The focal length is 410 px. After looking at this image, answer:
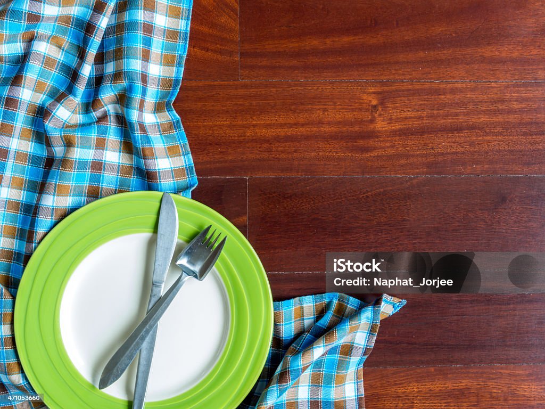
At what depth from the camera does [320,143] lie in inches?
24.4

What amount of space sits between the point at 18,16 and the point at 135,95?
0.61 ft

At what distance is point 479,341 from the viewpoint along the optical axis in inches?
24.8

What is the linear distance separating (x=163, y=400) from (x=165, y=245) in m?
0.20

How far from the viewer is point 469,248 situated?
0.63 metres

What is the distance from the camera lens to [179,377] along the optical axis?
528 mm

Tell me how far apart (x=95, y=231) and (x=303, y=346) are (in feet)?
1.06

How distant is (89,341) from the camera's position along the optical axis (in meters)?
0.52

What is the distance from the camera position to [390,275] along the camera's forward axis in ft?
2.05

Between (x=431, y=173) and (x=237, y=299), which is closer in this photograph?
(x=237, y=299)

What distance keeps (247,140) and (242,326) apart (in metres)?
0.27

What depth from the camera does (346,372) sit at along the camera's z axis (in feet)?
1.96

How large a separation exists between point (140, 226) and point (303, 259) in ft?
0.78

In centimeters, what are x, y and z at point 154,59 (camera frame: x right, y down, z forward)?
(-16, -20, 56)

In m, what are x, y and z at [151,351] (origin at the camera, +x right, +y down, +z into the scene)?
(-0.15, 0.18, 0.50)

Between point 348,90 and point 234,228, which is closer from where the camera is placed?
point 234,228

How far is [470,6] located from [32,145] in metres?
0.67

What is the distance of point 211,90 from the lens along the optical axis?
0.61 metres

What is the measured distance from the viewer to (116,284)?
0.53 metres

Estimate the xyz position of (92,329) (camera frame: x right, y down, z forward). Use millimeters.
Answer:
(-227, 158, 521)
